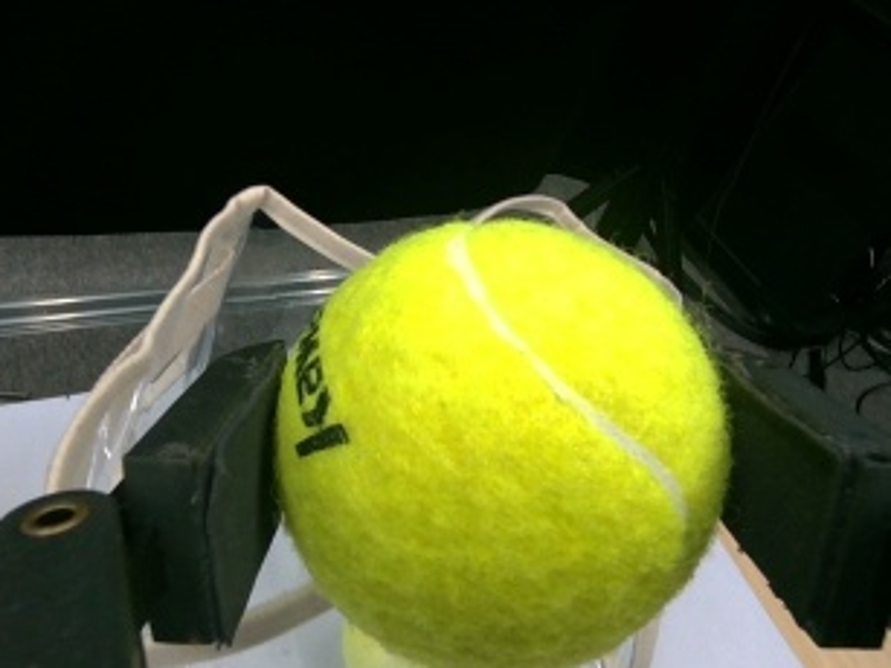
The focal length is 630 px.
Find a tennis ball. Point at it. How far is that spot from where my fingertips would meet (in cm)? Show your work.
Where the fingertips would meet: pixel (486, 384), depth ≈ 11.2 cm
Tennis ball: pixel (503, 428), depth ≈ 6.9 cm
Ahead = object depth − fingertip depth = 6.9 − 11.2 = -4.3 cm
Right of the fingertips ≈ -0.2 cm
Down from the fingertips ≈ 0.2 cm
Total distance = √(ahead² + right² + down²) = √((-4.3)² + (-0.2)² + 0.2²) = 4.3 cm
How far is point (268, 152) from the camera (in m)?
1.207
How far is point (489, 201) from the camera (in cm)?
152.4
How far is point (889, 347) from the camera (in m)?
1.610
